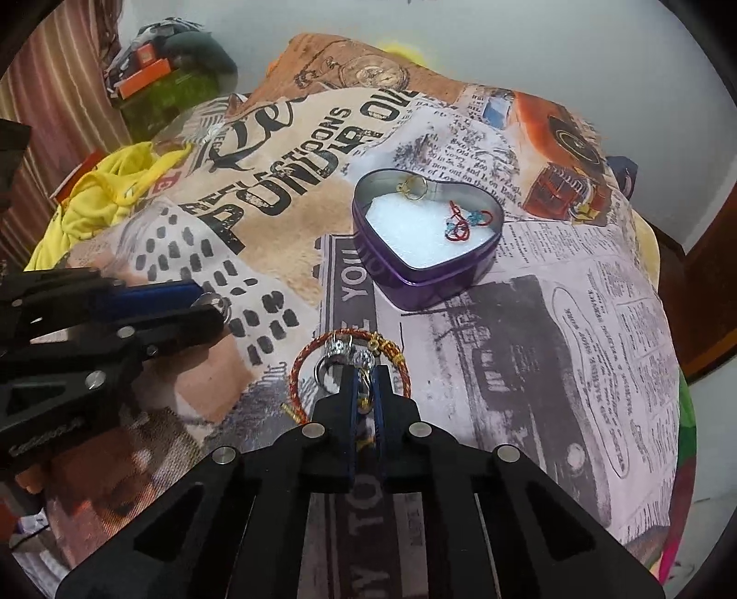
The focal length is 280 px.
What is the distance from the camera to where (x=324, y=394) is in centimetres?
12.8

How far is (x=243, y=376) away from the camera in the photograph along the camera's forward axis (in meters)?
0.123

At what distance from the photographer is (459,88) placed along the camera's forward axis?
505mm

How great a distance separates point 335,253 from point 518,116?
531 millimetres

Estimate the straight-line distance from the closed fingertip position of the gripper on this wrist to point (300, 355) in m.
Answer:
0.035

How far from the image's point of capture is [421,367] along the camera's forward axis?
13.6cm

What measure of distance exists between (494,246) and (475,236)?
1.5 centimetres

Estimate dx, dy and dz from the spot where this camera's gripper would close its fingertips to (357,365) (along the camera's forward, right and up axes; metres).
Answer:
(0.005, -0.002, 0.008)

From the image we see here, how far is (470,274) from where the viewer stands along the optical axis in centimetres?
15.9

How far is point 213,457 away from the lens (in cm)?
6.2

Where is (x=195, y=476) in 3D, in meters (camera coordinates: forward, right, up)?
(0.054, -0.042, -0.044)

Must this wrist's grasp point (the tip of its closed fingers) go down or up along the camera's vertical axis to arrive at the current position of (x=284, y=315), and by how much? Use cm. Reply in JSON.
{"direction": "up", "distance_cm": 3.0}

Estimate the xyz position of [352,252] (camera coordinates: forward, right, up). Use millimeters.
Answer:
(192, -5, 35)

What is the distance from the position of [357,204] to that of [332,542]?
181mm

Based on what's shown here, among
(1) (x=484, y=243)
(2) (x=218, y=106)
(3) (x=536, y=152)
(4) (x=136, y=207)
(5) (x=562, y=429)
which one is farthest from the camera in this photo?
(2) (x=218, y=106)

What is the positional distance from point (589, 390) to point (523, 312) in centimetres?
6.5

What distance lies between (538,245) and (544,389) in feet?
0.389

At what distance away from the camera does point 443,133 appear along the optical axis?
23.0 centimetres

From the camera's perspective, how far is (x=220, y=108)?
72.4 centimetres

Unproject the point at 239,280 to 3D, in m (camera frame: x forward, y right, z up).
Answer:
(0.157, -0.071, 0.014)

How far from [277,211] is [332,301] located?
0.242 feet

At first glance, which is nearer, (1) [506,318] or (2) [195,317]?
(2) [195,317]

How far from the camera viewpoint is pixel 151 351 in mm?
89

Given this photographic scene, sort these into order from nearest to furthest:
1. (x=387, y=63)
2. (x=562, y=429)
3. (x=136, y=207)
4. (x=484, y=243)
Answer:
1. (x=562, y=429)
2. (x=484, y=243)
3. (x=136, y=207)
4. (x=387, y=63)

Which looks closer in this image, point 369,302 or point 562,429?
point 562,429

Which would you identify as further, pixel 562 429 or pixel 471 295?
pixel 471 295

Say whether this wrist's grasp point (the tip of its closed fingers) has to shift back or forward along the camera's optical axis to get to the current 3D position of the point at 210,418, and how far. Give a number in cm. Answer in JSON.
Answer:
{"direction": "back", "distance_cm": 2.7}
